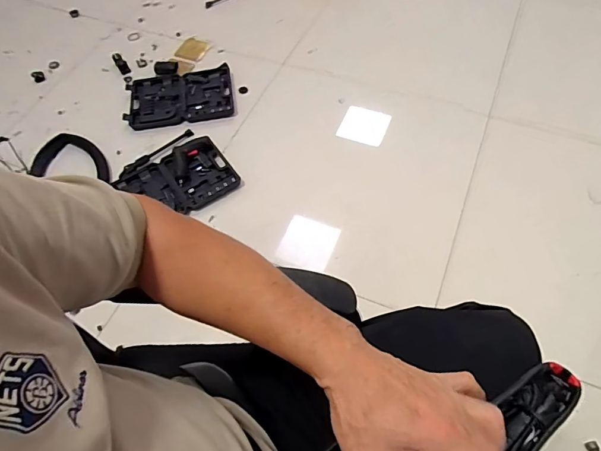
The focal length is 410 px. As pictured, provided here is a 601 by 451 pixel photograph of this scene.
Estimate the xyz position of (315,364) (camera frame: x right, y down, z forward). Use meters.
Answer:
(0.012, 0.112, 0.331)

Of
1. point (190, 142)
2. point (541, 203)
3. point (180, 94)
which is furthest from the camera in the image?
point (180, 94)

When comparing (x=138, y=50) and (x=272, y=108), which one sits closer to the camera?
(x=272, y=108)

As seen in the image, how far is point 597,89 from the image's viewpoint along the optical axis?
4.838 feet

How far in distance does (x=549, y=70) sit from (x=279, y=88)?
3.382ft

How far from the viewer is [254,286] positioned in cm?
34.4

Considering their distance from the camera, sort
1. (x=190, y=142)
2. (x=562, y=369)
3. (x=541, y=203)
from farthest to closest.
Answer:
(x=190, y=142)
(x=541, y=203)
(x=562, y=369)

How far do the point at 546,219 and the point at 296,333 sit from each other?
3.750 ft

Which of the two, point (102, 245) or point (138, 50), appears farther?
point (138, 50)

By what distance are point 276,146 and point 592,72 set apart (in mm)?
1201

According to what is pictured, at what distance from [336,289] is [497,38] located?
1.651 metres

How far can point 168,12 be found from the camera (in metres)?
1.777

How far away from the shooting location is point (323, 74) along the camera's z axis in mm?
1611

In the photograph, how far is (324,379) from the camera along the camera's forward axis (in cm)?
32.7

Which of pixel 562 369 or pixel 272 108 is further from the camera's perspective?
pixel 272 108

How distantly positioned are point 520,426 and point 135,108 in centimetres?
150.8

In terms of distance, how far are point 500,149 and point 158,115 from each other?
117.8 centimetres

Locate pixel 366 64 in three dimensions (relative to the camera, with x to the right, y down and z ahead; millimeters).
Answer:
(254, -623, 1597)

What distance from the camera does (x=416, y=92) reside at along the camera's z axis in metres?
1.473

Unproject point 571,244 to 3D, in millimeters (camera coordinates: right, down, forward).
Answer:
(765, 55, 1166)

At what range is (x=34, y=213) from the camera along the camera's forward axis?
10.70 inches

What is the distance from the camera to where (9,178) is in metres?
0.272

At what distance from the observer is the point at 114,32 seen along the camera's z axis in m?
1.734
